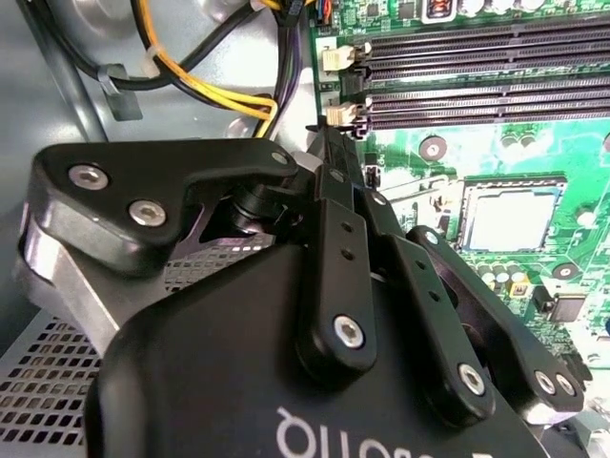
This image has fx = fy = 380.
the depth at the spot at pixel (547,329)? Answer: 0.229m.
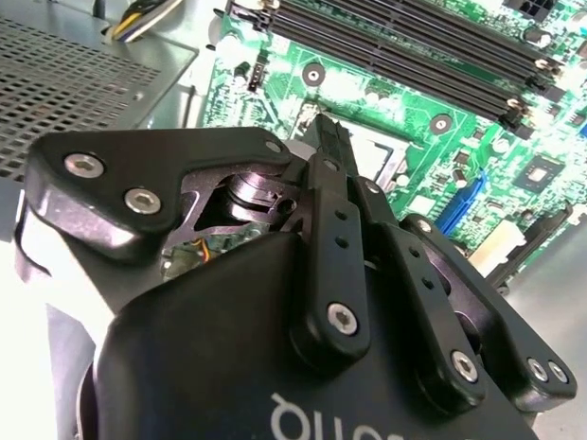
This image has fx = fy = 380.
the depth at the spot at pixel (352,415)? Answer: 0.063m.
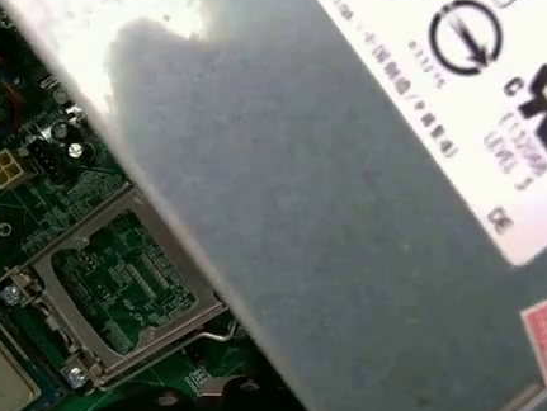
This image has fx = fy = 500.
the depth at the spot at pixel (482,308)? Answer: 0.039m.
